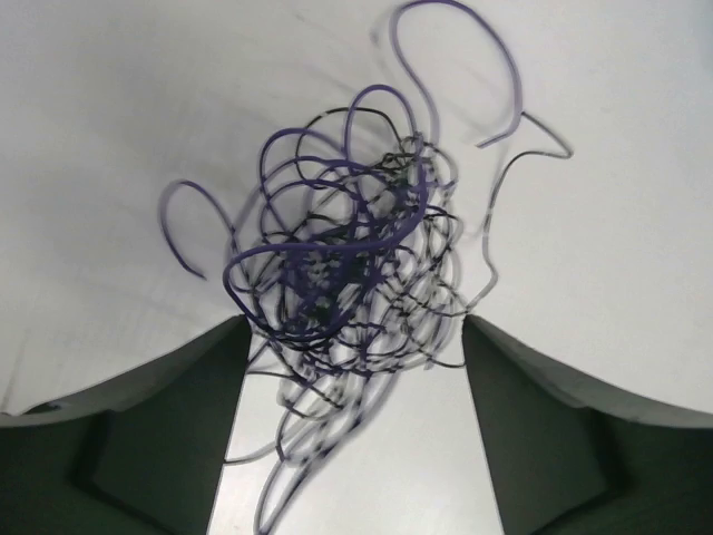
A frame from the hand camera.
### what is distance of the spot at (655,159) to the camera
24.6 cm

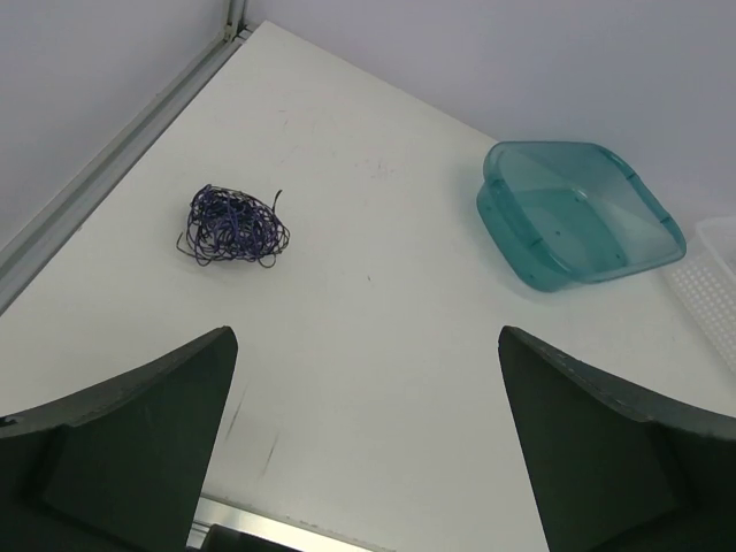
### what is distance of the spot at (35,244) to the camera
41.2 cm

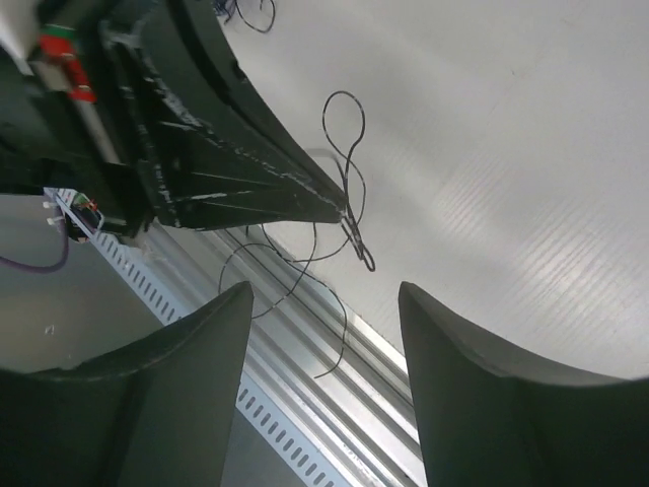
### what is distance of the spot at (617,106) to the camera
26.4 cm

